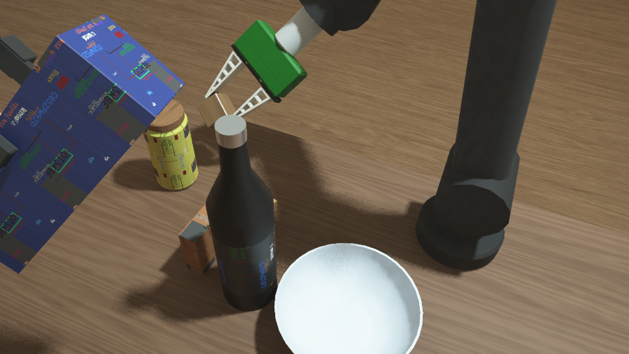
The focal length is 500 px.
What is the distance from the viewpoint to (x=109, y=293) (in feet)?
2.240

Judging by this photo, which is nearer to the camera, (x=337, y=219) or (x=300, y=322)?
(x=300, y=322)

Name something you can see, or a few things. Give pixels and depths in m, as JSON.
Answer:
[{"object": "bowl", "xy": [347, 303], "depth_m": 0.680}, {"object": "box", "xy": [74, 128], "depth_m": 0.336}, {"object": "cube", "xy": [215, 108], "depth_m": 0.761}, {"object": "bottle", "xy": [241, 222], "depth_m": 0.532}]

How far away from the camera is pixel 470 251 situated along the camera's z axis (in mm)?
707

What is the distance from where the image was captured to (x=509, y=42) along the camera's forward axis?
49.0 centimetres

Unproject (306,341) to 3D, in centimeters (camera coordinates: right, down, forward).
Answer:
(-1.0, 20.9, 63.4)

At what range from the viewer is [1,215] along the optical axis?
0.373m

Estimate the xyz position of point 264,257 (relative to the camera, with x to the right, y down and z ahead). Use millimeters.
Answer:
(-60, 96, 594)

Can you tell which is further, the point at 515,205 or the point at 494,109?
the point at 515,205

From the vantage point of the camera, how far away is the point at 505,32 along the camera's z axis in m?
0.484

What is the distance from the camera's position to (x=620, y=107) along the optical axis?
91.61 inches

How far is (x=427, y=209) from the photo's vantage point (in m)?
0.756

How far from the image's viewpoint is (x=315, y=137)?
212.1cm

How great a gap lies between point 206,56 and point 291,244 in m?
1.956

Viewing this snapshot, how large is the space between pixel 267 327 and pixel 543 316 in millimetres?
376

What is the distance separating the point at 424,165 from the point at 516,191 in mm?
367

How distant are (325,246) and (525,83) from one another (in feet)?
1.042

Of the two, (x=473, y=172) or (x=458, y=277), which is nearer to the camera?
(x=473, y=172)
